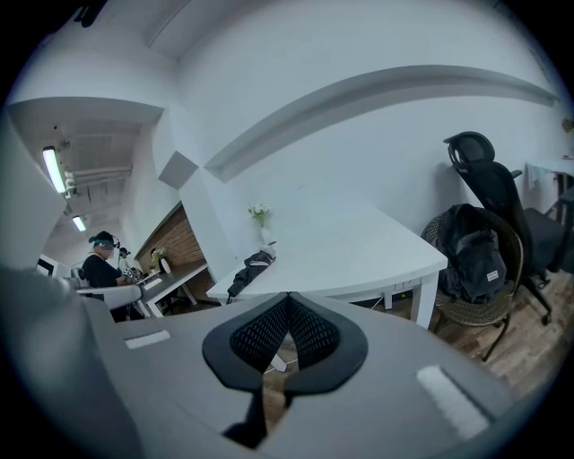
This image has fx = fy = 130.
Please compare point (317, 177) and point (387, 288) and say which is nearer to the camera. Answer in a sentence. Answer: Measured from the camera, the closer of point (317, 177) and point (387, 288) is point (387, 288).
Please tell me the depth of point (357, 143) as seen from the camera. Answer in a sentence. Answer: Seen from the camera, point (357, 143) lies at a depth of 64.9 centimeters.
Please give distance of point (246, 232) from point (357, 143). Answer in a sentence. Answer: The vector from point (246, 232) to point (357, 143) has a length of 100.2 centimeters.
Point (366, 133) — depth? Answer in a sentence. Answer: Looking through the camera, point (366, 133) is about 61.2 centimeters away.
